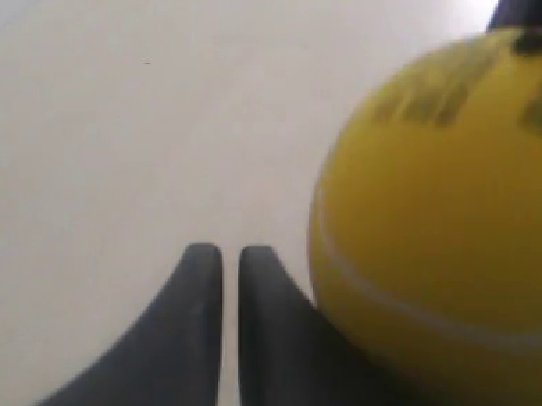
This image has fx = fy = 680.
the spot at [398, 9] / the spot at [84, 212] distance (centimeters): 31.5
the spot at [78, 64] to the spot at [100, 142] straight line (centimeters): 11.7
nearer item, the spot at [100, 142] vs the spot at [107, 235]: spot at [107, 235]
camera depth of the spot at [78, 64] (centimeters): 56.0
